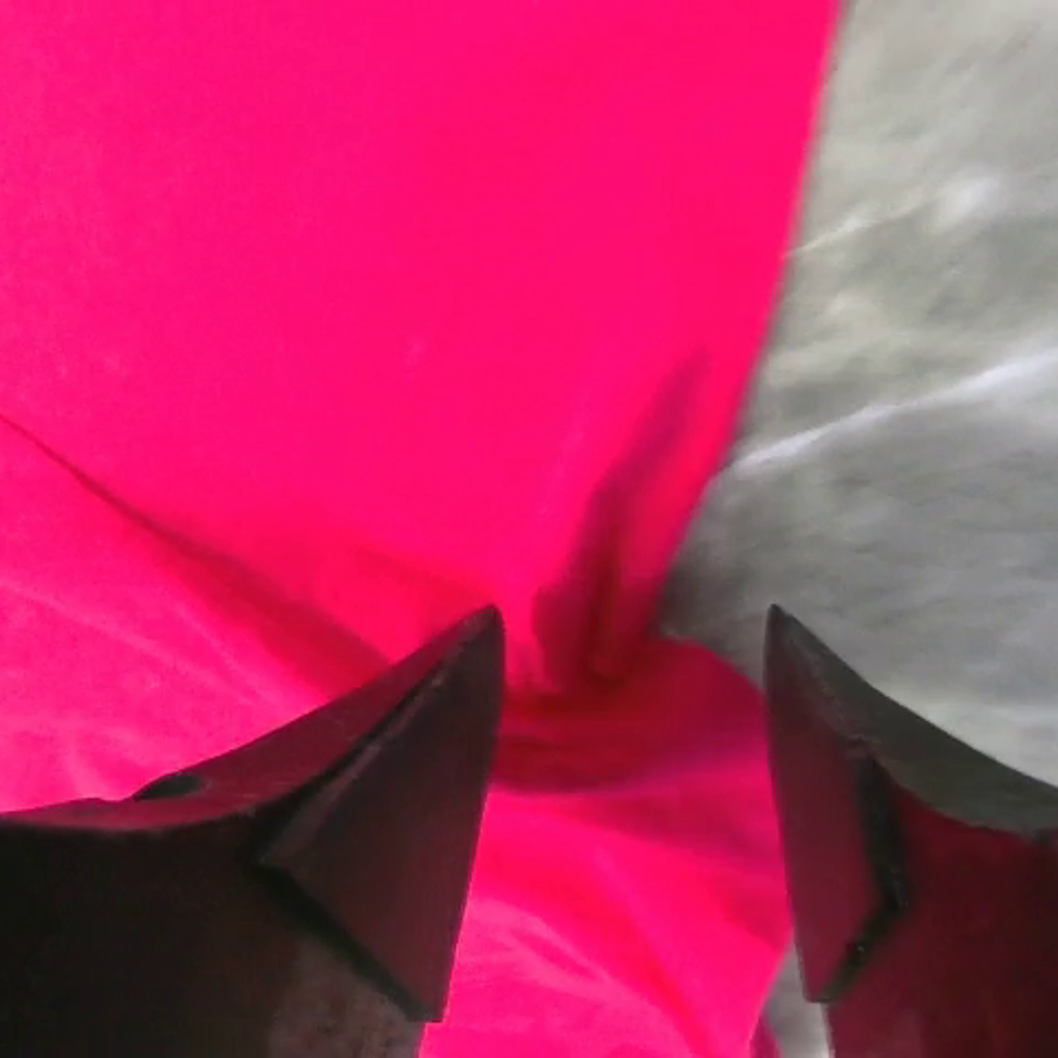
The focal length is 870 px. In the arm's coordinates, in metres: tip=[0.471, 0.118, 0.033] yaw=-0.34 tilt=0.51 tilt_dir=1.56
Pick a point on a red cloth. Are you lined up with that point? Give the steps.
Red cloth: at (351, 314)
Spot straight below the gripper: (645, 599)
Offset right in the image ≈ -0.051 m
Offset up in the image ≈ 0.051 m
Image right, in the arm's axes = (cos(yaw), sin(yaw)) = (cos(-0.34), sin(-0.34)) = (0.943, -0.333)
Image up, in the arm's axes = (-sin(yaw), cos(yaw)) = (0.333, 0.943)
Move = offset right × image right + offset up × image up = -0.051 × (0.943, -0.333) + 0.051 × (0.333, 0.943) = (-0.031, 0.065) m
Target = tip + move = (0.471, 0.118) + (-0.031, 0.065) = (0.440, 0.183) m
Distance to move = √((-0.031)² + 0.065²) = 0.072 m
Lined up (within 0.02 m)? 0.072 ≥ 0.02, so no
